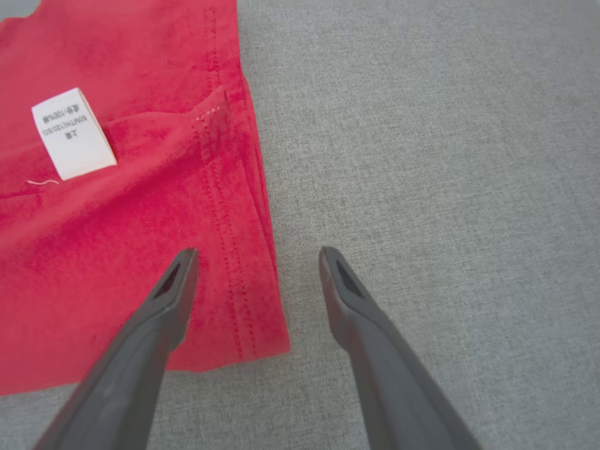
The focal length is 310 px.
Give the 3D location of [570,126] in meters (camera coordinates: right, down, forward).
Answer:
(0.150, -0.055, 0.179)

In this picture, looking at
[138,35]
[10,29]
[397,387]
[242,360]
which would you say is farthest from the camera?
[10,29]

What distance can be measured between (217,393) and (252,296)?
0.039 meters

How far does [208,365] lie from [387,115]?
0.146m

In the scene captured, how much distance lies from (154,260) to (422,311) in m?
0.112

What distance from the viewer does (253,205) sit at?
0.431 ft

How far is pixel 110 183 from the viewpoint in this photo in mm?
120

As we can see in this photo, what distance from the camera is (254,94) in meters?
0.163

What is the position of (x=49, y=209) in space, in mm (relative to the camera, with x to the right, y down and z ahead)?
(-107, -7, 119)

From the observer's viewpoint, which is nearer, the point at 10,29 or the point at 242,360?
the point at 242,360

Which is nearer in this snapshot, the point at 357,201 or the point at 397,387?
the point at 397,387

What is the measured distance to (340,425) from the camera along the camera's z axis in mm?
117

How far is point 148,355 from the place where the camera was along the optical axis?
0.066 m

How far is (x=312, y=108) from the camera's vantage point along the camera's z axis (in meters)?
0.162

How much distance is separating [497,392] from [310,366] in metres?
0.075

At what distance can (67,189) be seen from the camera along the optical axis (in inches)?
4.79

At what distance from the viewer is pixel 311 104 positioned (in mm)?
163

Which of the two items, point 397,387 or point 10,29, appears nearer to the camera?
point 397,387

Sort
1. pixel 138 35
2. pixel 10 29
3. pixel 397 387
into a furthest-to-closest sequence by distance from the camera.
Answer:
1. pixel 10 29
2. pixel 138 35
3. pixel 397 387

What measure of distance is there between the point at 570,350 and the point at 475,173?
0.281 ft

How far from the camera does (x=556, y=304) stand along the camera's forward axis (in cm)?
14.0

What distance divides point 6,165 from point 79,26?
84 mm

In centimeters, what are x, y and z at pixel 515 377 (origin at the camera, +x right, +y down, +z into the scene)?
(8.6, 6.1, 12.9)
